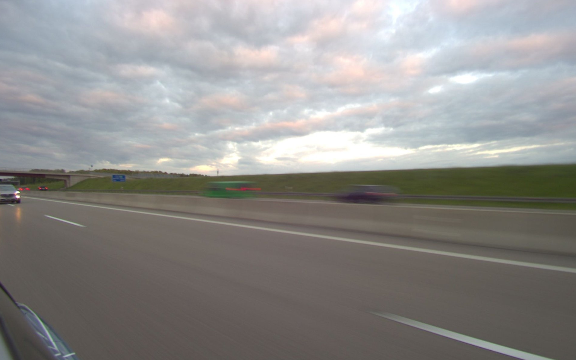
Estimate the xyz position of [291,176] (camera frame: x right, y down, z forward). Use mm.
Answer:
(498, -482, 44135)

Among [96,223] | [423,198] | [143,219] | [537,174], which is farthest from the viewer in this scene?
[537,174]

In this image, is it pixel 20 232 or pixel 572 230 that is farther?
pixel 20 232

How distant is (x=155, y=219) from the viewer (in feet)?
42.3

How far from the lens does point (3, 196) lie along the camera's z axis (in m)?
28.1

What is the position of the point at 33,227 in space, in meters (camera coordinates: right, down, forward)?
(-9.32, 1.70, 10.85)

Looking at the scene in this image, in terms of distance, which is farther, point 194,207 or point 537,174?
point 537,174

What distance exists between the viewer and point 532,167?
26095 mm

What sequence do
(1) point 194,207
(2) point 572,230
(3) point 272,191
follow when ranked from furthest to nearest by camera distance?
(3) point 272,191, (1) point 194,207, (2) point 572,230

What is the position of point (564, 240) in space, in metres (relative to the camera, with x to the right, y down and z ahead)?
(5.42, 1.16, 6.00)

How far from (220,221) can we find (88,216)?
26.7 ft

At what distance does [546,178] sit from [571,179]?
1.43m

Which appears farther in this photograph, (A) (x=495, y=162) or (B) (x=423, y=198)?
(A) (x=495, y=162)

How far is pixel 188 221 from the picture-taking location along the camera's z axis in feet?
40.4

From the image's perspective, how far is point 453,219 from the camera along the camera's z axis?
7.41 metres

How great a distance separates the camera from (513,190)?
81.6ft

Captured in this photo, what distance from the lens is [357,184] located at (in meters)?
35.1

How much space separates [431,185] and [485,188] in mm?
4442

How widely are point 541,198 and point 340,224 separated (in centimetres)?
1844

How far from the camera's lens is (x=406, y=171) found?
33.5 metres

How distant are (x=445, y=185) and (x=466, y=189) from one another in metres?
2.04

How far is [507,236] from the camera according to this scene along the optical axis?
661 cm

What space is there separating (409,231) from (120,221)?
11112 millimetres
